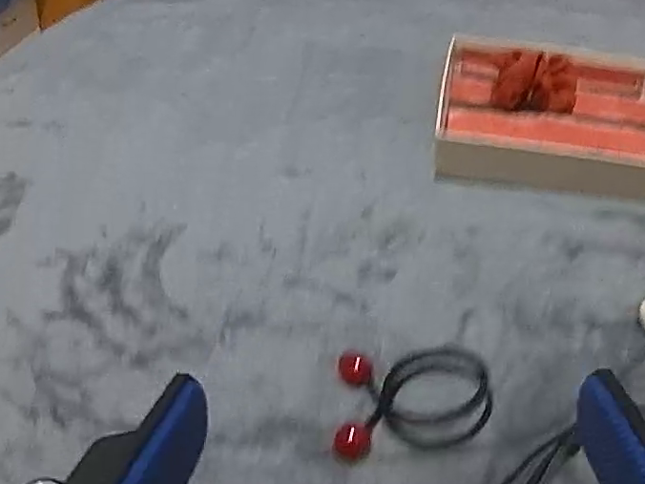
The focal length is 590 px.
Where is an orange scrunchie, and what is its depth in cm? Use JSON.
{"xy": [532, 79], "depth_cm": 50.3}
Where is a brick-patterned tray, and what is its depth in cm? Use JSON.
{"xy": [634, 139], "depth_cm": 48.5}
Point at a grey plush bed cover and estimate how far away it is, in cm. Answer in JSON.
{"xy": [194, 178], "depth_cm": 41.0}
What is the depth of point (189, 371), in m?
0.268
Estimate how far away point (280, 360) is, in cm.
27.7
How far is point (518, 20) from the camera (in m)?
0.769
